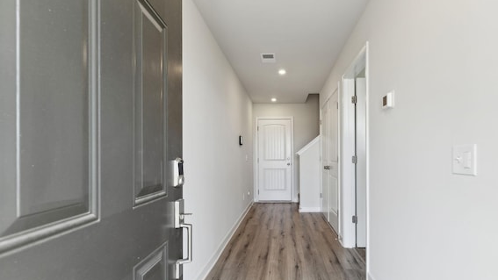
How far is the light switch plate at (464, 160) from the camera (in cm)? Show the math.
Endpoints: (464, 144), (464, 175)
Real span ≈ 12.5 cm
Apparent span = 175 - 144 = 31 px
Focal length ≈ 280 px
Depth = focal length × real span / apparent span = 280 × 12.5 / 31 = 112.9 cm
